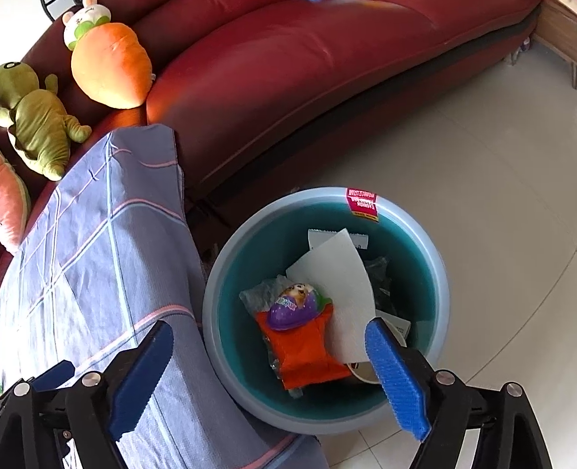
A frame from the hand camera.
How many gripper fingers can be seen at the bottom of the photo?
There are two gripper fingers.
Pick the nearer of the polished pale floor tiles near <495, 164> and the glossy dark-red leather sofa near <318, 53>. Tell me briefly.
the glossy dark-red leather sofa
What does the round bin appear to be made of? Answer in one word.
Plastic
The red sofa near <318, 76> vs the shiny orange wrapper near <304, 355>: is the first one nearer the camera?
no
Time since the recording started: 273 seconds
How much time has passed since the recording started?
273 seconds have passed since the recording started.
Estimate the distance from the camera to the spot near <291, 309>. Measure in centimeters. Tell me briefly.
26.3 centimetres or so.
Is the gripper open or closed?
It is open
